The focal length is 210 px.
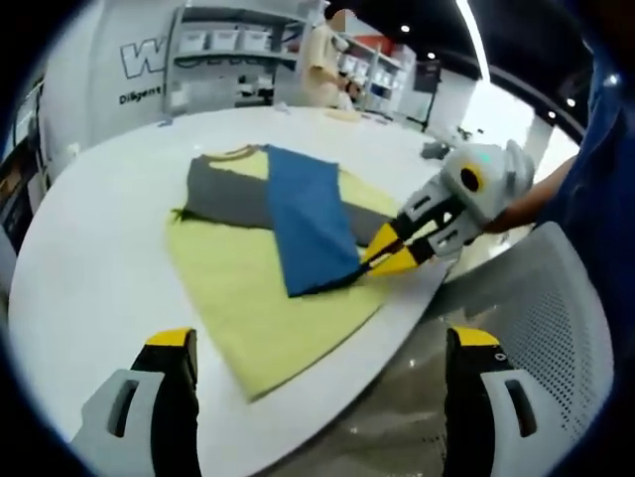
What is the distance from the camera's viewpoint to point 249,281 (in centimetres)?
19.8

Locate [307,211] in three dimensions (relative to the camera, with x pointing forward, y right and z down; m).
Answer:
(0.292, -0.021, -0.038)

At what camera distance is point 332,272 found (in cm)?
22.5

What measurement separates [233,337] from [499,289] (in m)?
0.28

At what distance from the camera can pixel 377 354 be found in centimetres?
16.5

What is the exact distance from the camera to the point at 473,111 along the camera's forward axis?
322.2 cm

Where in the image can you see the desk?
(90, 268)

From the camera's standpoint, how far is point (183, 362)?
2.59 inches

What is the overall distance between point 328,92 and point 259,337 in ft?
5.35

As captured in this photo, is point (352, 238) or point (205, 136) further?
point (205, 136)

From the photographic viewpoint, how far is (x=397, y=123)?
5.367ft

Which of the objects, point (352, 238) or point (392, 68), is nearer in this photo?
point (352, 238)

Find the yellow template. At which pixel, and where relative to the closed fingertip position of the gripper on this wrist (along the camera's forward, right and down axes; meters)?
(257,298), offset (0.062, -0.058, 0.005)

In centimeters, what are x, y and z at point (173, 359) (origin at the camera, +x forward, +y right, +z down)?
(6.1, -6.3, 5.1)

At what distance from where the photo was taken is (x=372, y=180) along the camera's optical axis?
0.44m

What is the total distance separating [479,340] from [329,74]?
1613mm

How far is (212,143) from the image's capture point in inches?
18.62

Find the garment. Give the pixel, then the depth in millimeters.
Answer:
[298,214], 286 millimeters

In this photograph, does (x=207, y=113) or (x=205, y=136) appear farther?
(x=207, y=113)

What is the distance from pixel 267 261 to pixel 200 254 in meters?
0.08
